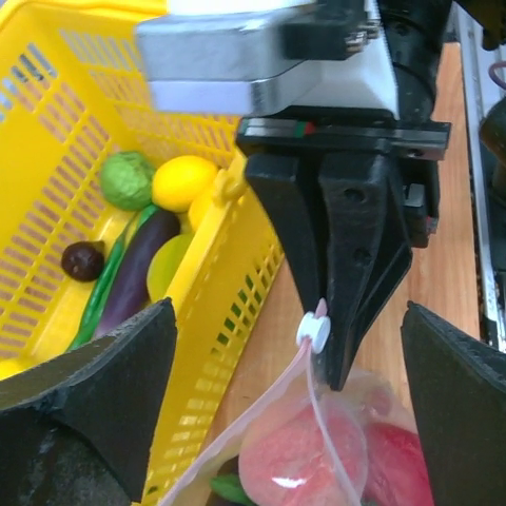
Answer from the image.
Suppose a fan blew on the eggplant at x=138, y=264 from the side that faces away from the centre of the picture. Which way would it get pushed, left or right?
Options: right | left
right

Measured horizontally, which is nearer the right border of the photo: the eggplant at x=138, y=264 or the slider at x=314, y=332?
Options: the eggplant | the slider
the slider

